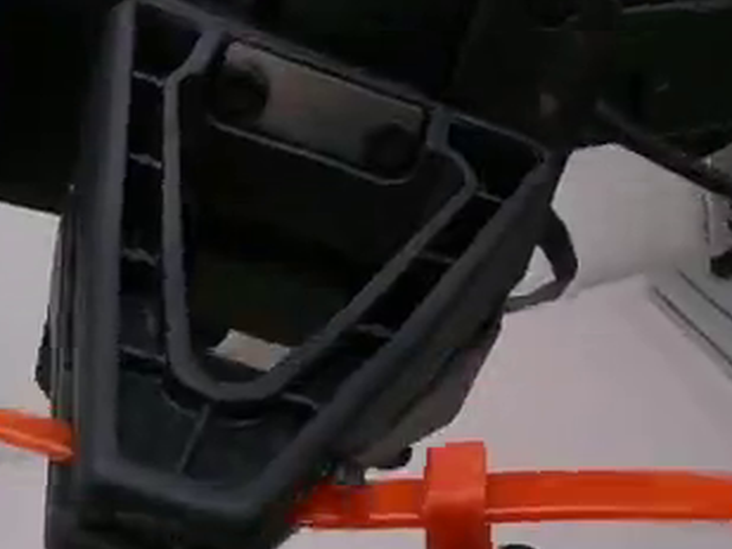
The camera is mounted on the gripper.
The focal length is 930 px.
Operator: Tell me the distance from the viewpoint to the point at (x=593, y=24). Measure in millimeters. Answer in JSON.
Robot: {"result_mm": 127}
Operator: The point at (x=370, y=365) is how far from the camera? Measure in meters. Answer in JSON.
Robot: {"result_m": 0.094}
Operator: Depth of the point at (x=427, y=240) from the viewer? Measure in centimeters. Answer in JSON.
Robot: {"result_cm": 11.0}
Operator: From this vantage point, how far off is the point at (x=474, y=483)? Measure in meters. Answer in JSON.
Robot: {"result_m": 0.080}
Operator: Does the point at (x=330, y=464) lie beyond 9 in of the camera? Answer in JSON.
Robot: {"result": false}
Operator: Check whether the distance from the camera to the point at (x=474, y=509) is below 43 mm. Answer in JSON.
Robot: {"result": false}
